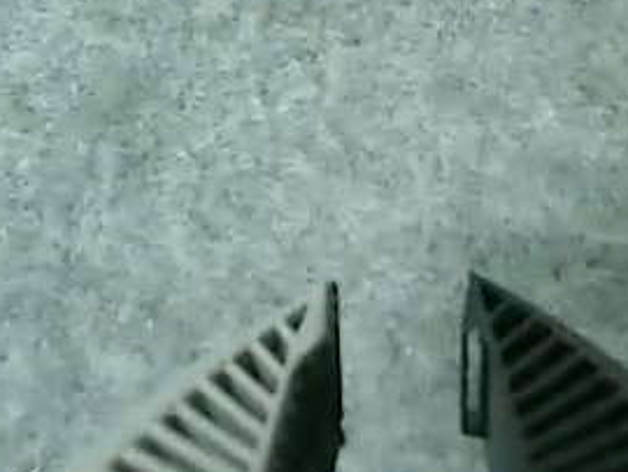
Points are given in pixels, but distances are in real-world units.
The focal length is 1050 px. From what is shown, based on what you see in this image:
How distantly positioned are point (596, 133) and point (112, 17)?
3.75 inches

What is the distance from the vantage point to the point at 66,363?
0.623 ft

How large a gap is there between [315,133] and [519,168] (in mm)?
38

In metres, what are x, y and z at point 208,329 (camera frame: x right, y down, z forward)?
(-0.018, 0.016, 0.188)

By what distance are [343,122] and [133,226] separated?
0.042 meters

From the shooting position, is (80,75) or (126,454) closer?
(126,454)

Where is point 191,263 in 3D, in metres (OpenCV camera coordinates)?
(-0.021, 0.005, 0.191)

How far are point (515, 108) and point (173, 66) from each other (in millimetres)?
65

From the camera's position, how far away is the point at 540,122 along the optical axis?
0.188 m

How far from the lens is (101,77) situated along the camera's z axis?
20.4cm

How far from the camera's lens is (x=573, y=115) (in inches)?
7.39

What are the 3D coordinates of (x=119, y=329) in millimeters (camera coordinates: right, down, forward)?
(-33, 16, 190)

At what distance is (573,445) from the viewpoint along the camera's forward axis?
98 mm

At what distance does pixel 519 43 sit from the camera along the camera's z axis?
0.194 m

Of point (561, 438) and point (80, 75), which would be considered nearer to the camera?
point (561, 438)

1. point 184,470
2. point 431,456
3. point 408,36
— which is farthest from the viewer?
point 408,36

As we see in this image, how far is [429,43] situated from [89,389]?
8.6 cm

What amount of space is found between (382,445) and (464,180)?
48mm

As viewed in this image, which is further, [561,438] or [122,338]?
[122,338]

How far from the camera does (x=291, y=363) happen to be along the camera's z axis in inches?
4.41

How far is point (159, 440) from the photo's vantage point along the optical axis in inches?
3.99

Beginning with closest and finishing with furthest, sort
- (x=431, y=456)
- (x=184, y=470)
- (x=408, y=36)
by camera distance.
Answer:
(x=184, y=470) < (x=431, y=456) < (x=408, y=36)

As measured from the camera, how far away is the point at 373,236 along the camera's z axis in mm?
188
